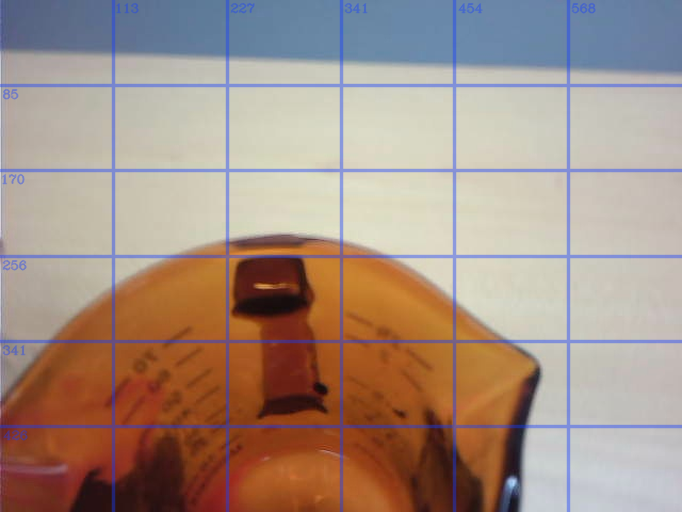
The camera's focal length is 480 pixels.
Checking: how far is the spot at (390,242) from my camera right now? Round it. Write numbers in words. twenty-three centimetres
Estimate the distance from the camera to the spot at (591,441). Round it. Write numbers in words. fifteen centimetres
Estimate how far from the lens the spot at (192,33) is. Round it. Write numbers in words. forty-six centimetres
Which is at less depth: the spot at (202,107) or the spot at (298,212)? the spot at (298,212)
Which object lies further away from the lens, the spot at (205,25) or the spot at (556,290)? the spot at (205,25)
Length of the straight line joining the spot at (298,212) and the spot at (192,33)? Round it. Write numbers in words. thirty-one centimetres
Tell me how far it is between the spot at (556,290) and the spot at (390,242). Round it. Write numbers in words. seven centimetres
